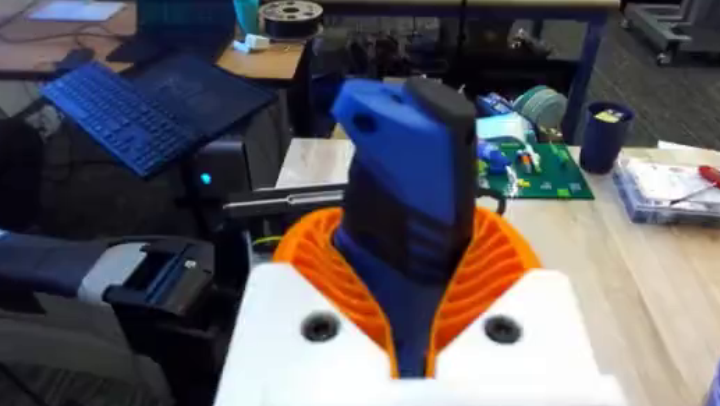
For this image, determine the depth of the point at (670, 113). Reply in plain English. The depth is 2.75 metres.
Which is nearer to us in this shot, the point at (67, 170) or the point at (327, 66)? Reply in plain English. The point at (67, 170).
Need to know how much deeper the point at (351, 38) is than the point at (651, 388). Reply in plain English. My estimate is 2.26 metres.
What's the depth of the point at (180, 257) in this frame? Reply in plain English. It's 0.39 metres away.
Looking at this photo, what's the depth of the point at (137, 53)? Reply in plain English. Around 1.48 metres.
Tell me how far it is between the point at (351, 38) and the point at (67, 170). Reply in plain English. I'd say 1.53 metres.
